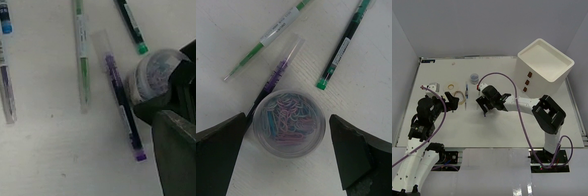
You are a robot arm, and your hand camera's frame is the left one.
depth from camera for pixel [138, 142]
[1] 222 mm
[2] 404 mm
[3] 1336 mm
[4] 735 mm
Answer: [2]
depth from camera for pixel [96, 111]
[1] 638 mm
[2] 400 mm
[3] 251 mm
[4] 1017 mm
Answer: [2]
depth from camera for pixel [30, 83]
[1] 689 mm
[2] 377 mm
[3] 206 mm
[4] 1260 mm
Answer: [2]
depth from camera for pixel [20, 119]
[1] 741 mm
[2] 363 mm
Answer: [2]
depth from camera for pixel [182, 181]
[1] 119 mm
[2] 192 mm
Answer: [1]
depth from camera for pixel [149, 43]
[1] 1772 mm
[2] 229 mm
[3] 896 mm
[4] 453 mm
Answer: [4]
